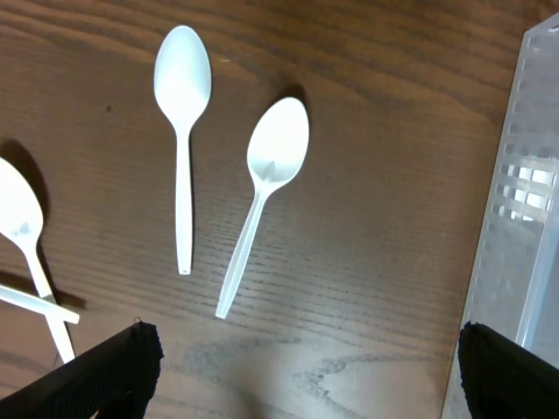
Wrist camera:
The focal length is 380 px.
How far does the TCP still need to travel forward to reach the level of the white spoon seen at column 12, row 207?
[1] 0.343 m
[2] 0.159 m

[2]

Looking down from my wrist, is the white spoon seen at column 12, row 207 off to my left?
[1] Yes
[2] No

[1]

